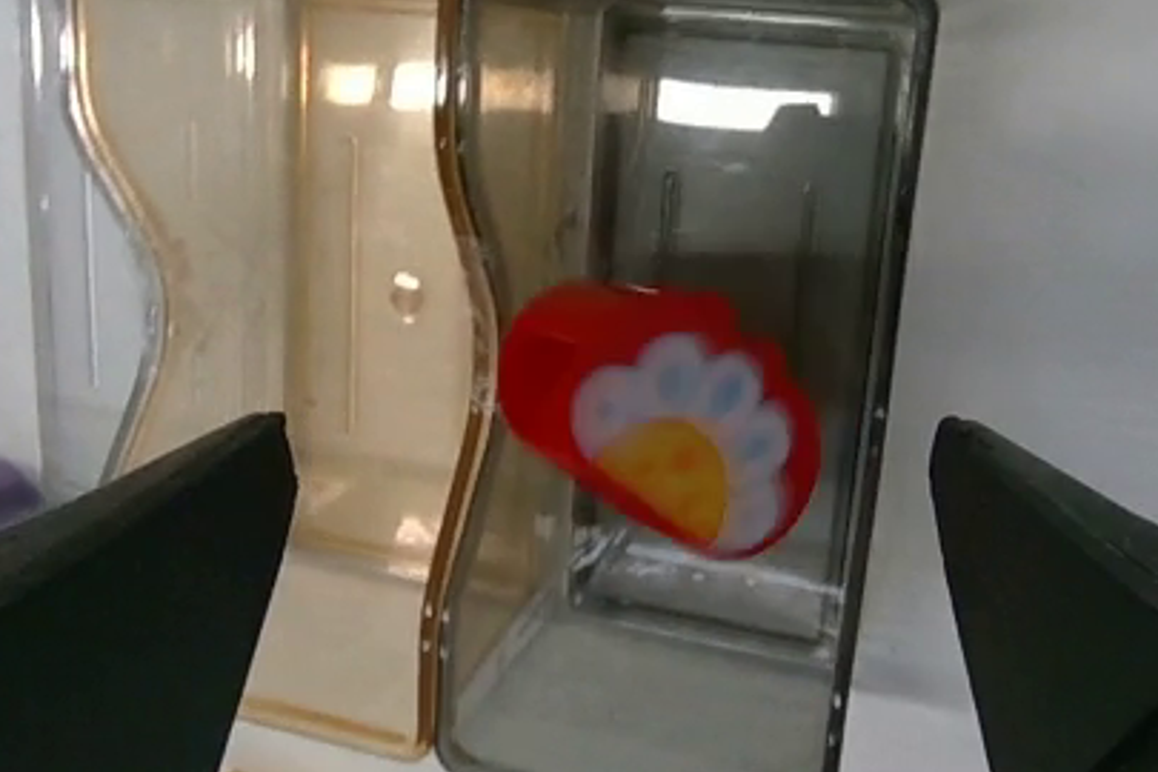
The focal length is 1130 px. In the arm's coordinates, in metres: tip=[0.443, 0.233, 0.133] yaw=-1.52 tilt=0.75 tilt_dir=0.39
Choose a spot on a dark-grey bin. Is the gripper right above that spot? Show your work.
Dark-grey bin: pixel (884, 335)
Spot straight below the gripper: (729, 343)
Gap right in the image: about 0.025 m
Gap up in the image: about -0.004 m
Image right, in the arm's axes = (cos(yaw), sin(yaw)) = (cos(-1.52), sin(-1.52)) = (0.051, -0.999)
Image up, in the arm's axes = (-sin(yaw), cos(yaw)) = (0.999, 0.051)
Move = gap right * image right + gap up * image up = 0.025 * (0.051, -0.999) + (-0.004) * (0.999, 0.051) = (-0.003, -0.025) m
Target = tip + move = (0.443, 0.233) + (-0.003, -0.025) = (0.440, 0.208) m
Length of the move = sqrt((-0.003)^2 + (-0.025)^2) = 0.025 m
Lined up (within 0.02 m)? 0.025 >= 0.02, so no
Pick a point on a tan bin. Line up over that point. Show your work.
Tan bin: pixel (327, 195)
Spot straight below the gripper: (729, 343)
Gap right in the image: about -0.111 m
Gap up in the image: about 0.023 m
Image right, in the arm's axes = (cos(yaw), sin(yaw)) = (cos(-1.52), sin(-1.52)) = (0.051, -0.999)
Image up, in the arm's axes = (-sin(yaw), cos(yaw)) = (0.999, 0.051)
Move = gap right * image right + gap up * image up = -0.111 * (0.051, -0.999) + 0.023 * (0.999, 0.051) = (0.017, 0.112) m
Target = tip + move = (0.443, 0.233) + (0.017, 0.112) = (0.460, 0.345) m
Length of the move = sqrt(0.017^2 + 0.112^2) = 0.113 m
Lined up before moving (within 0.02 m)? 0.113 >= 0.02, so no
